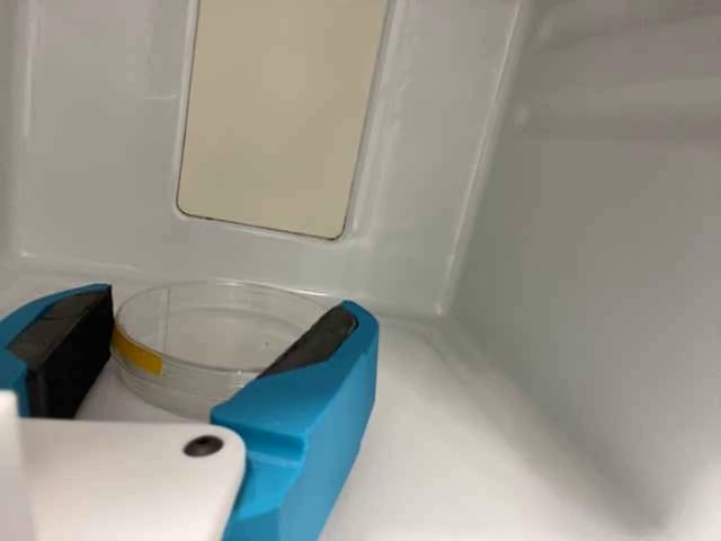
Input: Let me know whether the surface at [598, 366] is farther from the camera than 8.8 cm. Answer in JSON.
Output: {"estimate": true}
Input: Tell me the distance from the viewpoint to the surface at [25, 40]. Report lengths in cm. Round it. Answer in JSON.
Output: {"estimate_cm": 25}
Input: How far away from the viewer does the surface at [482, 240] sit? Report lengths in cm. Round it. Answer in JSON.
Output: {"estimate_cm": 30}
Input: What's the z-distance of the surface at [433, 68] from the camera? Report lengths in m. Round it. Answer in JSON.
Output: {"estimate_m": 0.27}
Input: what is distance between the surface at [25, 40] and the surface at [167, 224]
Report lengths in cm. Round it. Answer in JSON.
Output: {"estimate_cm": 11}
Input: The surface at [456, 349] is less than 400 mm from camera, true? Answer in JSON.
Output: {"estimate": true}
